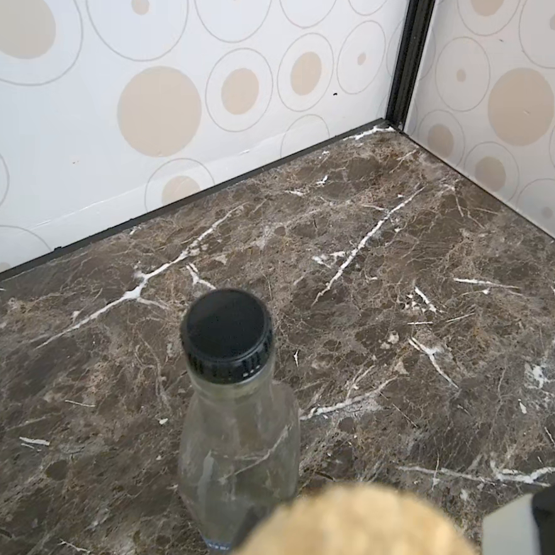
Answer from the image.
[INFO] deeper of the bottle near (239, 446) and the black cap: the bottle
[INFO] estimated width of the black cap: 1.1 in
